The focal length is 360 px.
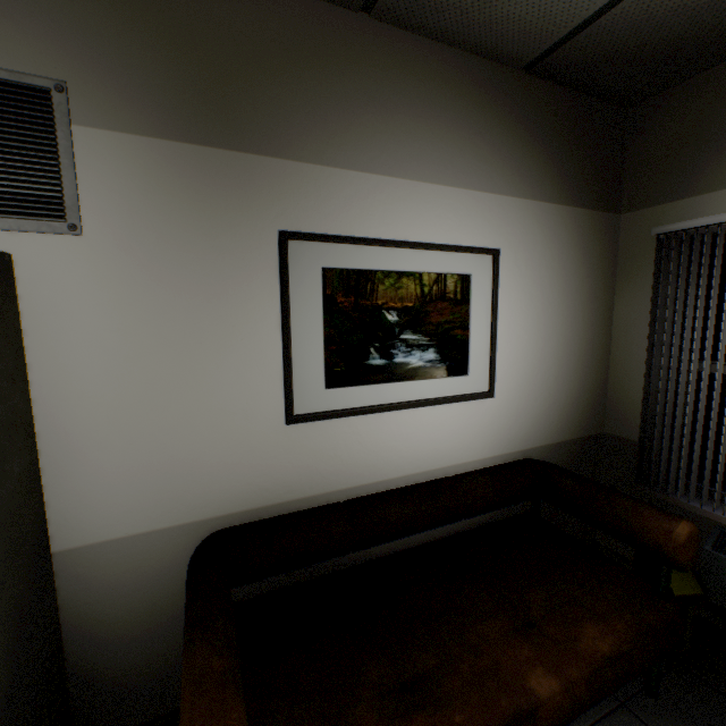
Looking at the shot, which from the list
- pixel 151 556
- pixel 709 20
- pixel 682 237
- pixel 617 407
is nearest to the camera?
pixel 151 556

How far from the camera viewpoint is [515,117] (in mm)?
2109

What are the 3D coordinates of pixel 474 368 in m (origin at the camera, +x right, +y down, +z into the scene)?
(0.67, 0.03, 2.18)

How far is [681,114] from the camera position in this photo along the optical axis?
223 cm

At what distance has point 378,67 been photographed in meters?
1.74

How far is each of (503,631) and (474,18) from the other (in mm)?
2793

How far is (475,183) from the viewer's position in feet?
6.72

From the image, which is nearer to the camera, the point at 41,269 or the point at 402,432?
the point at 41,269

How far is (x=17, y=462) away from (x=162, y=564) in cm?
76

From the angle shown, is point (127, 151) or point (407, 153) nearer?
point (127, 151)

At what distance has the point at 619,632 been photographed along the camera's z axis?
1.56 meters

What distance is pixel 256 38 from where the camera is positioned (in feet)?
4.97

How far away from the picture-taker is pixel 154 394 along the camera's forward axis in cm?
151

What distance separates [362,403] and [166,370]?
92 centimetres

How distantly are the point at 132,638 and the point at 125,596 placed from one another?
0.67ft

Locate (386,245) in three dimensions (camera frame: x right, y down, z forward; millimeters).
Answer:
(118, -594, 1837)

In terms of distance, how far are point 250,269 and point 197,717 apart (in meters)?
1.47

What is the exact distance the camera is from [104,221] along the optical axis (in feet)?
4.51

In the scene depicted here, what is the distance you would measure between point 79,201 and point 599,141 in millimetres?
2965

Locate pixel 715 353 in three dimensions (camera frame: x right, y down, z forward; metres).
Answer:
(2.23, -0.06, 2.30)

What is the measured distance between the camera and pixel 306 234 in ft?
5.46

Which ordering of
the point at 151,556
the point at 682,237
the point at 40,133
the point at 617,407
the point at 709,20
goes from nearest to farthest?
the point at 40,133, the point at 151,556, the point at 709,20, the point at 682,237, the point at 617,407

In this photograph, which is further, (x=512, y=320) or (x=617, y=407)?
(x=617, y=407)
